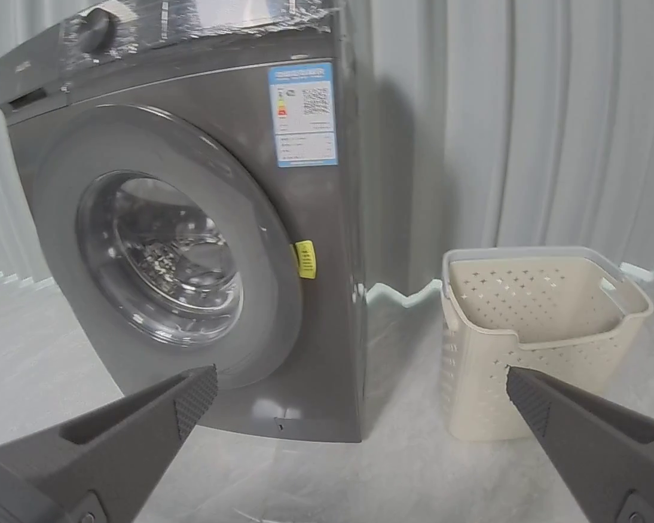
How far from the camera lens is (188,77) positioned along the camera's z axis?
297 millimetres

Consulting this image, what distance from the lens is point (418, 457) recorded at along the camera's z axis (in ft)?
1.972

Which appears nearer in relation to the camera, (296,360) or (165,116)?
(165,116)

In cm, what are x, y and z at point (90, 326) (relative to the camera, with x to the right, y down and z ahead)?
(-49.8, 15.1, 57.4)

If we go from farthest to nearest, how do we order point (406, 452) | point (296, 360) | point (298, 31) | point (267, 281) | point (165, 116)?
point (406, 452) → point (296, 360) → point (267, 281) → point (165, 116) → point (298, 31)

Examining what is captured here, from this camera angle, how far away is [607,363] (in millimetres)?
442

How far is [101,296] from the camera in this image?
0.522 m

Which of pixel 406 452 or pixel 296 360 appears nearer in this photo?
pixel 296 360

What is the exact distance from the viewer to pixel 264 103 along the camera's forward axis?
0.305 meters

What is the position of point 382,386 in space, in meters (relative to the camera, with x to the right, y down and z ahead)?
(0.139, 0.326, 0.780)

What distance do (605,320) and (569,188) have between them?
512 millimetres

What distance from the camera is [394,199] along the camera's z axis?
899 mm

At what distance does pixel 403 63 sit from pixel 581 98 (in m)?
0.571

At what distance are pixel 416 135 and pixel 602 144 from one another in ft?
2.079

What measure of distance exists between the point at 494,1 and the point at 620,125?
592 millimetres

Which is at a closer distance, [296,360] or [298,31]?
[298,31]

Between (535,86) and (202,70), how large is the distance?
0.884 m

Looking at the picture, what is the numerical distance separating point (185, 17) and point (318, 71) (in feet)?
0.540

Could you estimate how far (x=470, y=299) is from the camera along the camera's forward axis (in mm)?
687

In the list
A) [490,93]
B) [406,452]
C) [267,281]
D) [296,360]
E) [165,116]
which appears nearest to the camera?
[165,116]

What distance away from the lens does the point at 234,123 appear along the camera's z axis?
322mm

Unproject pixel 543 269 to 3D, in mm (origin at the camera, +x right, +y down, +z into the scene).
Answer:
(494, 33, 620)

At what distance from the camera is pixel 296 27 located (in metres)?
0.252
